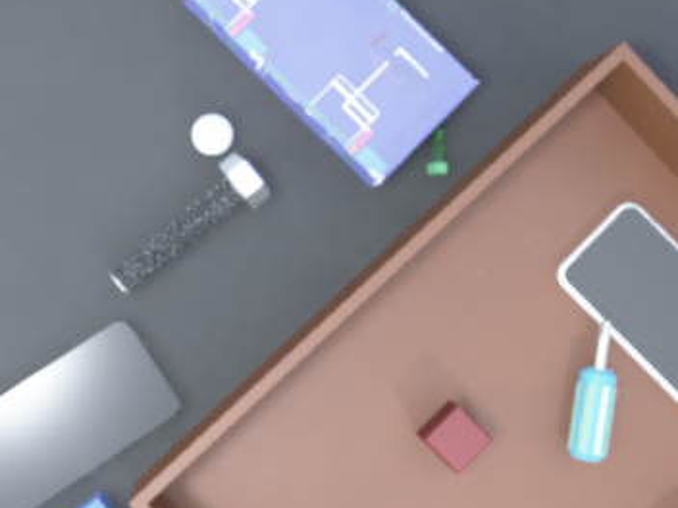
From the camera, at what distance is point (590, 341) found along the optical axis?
2.623ft

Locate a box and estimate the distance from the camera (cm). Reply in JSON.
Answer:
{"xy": [328, 39], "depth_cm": 74.7}

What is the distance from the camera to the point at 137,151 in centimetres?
77.1

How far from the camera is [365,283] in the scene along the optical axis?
0.711 meters

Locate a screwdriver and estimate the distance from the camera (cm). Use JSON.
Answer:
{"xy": [594, 405], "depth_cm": 77.6}

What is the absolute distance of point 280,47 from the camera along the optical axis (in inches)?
29.28

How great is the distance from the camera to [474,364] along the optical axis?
31.13 inches

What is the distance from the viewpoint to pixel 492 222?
79.4 cm

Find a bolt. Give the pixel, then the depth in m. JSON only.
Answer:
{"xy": [195, 220], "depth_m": 0.751}

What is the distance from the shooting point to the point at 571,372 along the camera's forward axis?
79.8 cm
